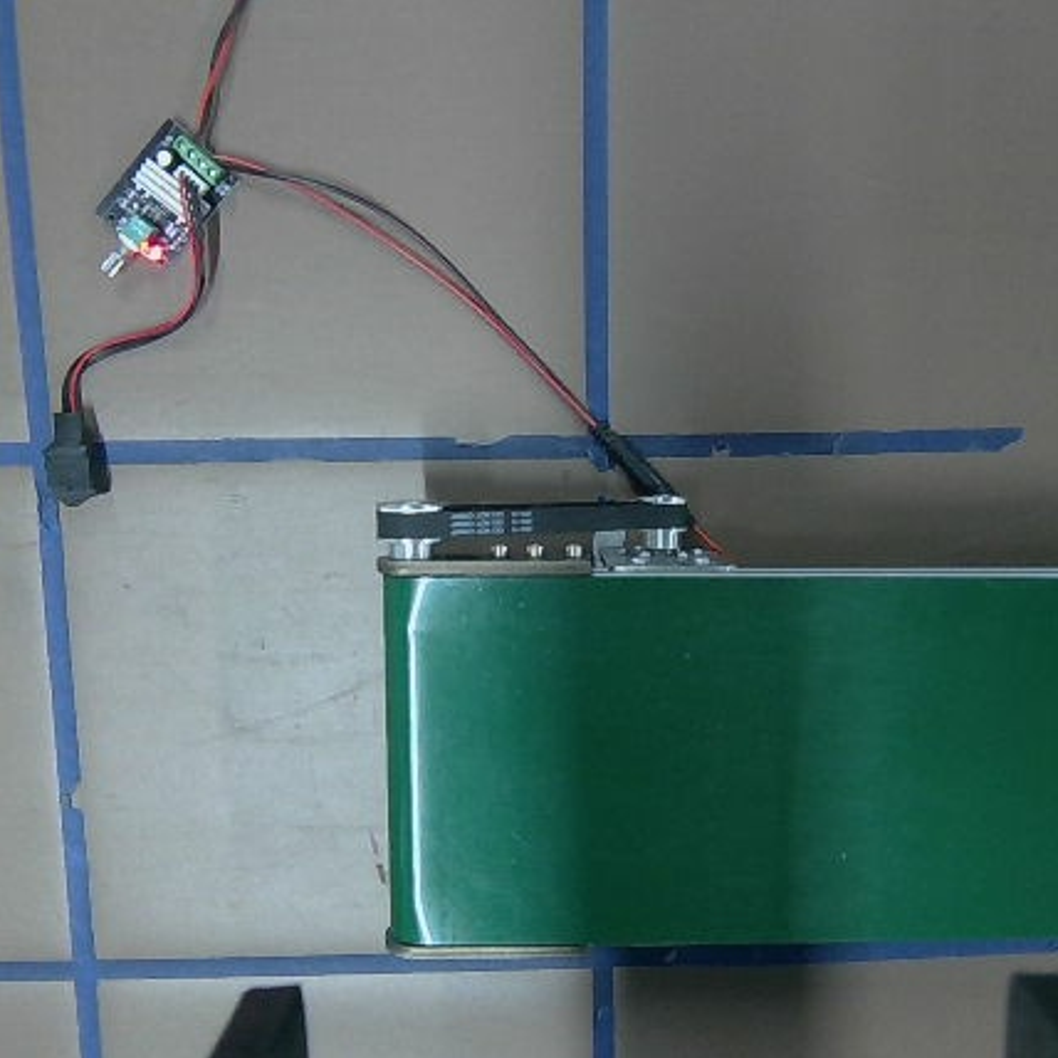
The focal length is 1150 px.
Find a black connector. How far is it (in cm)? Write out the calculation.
Location: (75, 456)
Edges: (68, 414), (82, 502)
Apparent span = √((82 - 68)² + (502 - 414)²) = 89 px
Actual span ≈ 3.7 cm
Distance = focal length · actual span / apparent span = 1150 · 3.7 / 89 = 47.8 cm
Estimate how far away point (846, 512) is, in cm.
50.5
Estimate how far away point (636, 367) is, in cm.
49.1
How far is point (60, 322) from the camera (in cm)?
48.1
